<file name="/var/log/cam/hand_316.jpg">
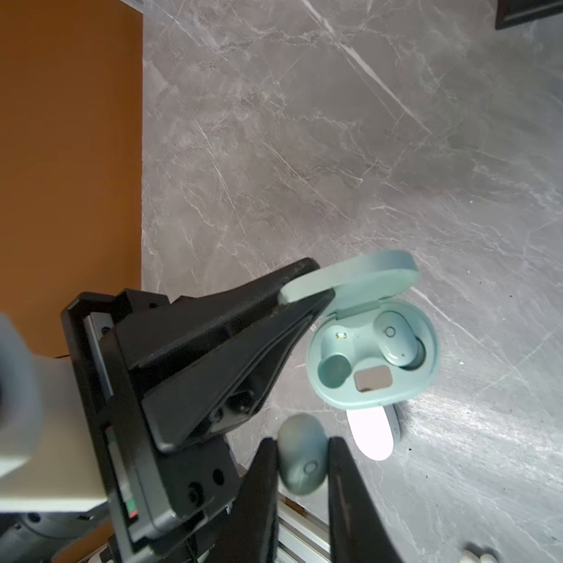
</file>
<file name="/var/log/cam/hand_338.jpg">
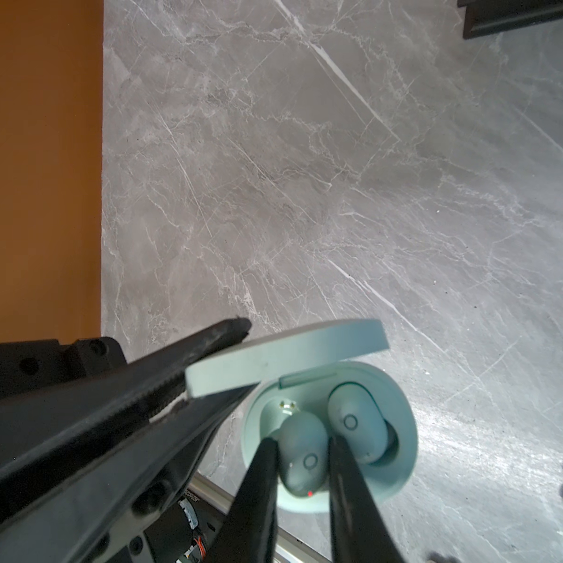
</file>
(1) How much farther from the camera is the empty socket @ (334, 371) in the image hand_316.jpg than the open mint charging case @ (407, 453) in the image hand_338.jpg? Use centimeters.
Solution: 5
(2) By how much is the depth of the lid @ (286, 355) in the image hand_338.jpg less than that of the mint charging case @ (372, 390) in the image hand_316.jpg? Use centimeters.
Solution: 6
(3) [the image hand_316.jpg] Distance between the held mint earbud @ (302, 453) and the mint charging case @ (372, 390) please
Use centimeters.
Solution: 6
